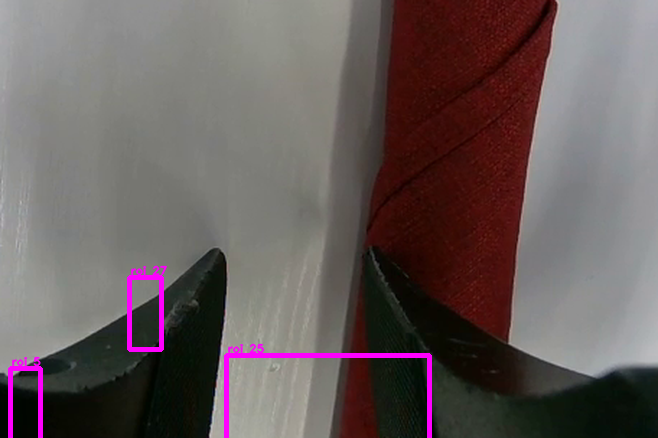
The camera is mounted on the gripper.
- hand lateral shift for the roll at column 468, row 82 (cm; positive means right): +4.4
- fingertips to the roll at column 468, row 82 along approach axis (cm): 2.7
